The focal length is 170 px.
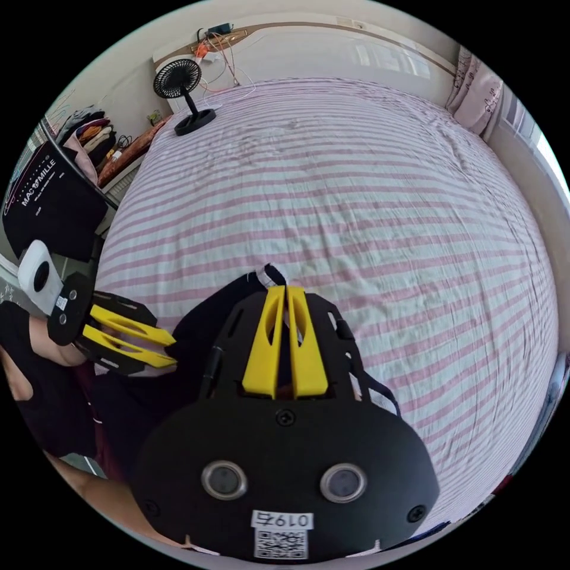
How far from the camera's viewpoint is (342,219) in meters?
0.266

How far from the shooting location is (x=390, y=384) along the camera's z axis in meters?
0.192

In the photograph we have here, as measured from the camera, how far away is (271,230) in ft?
0.892

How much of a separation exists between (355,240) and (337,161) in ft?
0.715

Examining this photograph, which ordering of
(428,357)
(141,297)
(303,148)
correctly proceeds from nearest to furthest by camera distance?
(428,357)
(141,297)
(303,148)

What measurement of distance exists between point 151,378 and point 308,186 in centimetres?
46.8

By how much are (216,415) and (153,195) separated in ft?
1.919

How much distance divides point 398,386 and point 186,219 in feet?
1.627

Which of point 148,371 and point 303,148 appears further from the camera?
point 303,148

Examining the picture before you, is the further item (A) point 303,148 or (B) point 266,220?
(A) point 303,148

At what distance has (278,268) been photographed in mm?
255

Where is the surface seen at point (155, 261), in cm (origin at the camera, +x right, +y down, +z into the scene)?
(-28.0, -5.9, 28.8)

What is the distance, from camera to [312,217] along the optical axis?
0.897ft

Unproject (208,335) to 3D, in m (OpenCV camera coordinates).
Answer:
(-0.116, 0.068, 0.223)

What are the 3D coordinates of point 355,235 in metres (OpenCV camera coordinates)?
(0.114, -0.090, 0.256)

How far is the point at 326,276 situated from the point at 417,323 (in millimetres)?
166

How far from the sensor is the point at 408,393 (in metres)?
0.180

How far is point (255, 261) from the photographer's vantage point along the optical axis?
0.850ft

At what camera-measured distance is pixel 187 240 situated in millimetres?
288

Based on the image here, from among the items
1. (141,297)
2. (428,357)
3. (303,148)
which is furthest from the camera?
(303,148)

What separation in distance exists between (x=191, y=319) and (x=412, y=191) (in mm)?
506

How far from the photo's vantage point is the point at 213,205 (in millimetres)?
302

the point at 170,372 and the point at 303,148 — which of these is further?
the point at 303,148
